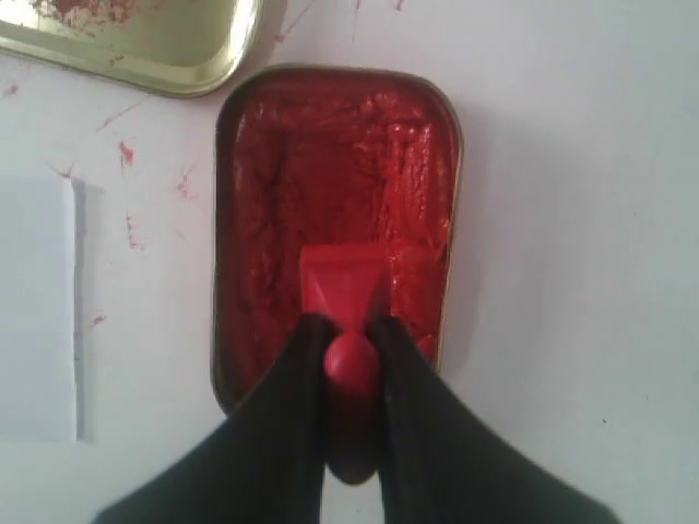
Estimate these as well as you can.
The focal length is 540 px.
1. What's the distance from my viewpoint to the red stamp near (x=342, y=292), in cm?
11.1 cm
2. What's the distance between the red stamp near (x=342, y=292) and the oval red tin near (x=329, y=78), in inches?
4.0 in
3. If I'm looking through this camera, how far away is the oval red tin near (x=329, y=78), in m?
0.187 m
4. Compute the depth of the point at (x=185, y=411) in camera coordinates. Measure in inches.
8.6 in
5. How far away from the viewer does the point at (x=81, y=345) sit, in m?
0.213 m
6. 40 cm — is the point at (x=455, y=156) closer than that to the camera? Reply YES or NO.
YES
